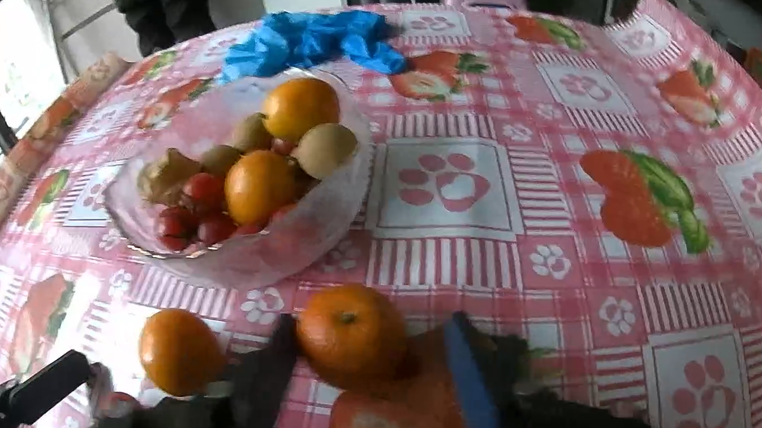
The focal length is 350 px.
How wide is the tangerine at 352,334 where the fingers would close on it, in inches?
1.4 inches
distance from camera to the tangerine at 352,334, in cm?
10.5 centimeters
